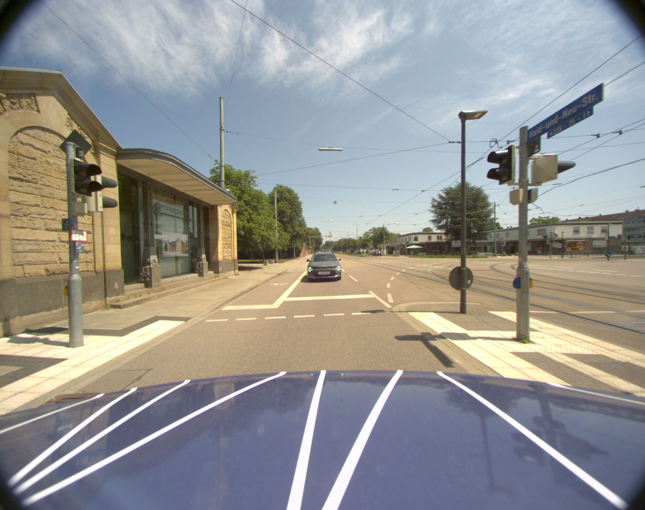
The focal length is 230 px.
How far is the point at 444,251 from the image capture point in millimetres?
55426

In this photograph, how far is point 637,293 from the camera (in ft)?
25.5

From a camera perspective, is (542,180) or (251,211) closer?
(542,180)

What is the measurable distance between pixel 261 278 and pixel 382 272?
8016 millimetres

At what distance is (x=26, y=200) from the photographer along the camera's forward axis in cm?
451

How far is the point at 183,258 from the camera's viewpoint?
33.9 feet

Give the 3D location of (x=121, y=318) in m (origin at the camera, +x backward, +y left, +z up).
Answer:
(-5.74, 5.12, -1.55)

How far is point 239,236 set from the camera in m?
18.8

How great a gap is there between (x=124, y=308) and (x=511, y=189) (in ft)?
29.9

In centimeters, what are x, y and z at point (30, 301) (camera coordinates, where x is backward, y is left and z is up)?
(-448, 580, -86)

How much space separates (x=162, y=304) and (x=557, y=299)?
12644 mm

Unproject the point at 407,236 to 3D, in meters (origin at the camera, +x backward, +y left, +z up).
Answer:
(-74.71, -27.75, 6.75)

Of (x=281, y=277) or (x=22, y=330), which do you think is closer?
(x=22, y=330)

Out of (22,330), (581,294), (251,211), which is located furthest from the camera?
(251,211)

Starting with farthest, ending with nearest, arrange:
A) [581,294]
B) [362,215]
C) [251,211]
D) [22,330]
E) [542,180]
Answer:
[362,215], [251,211], [581,294], [22,330], [542,180]

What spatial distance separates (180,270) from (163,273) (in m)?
1.41

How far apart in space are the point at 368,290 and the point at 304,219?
126 ft

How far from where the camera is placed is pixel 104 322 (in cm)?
543

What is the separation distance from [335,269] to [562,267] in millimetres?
18955

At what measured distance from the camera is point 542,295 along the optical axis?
7612mm

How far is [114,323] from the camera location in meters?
5.37

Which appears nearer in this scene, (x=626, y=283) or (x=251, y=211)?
(x=626, y=283)

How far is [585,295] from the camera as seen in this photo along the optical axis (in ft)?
24.7
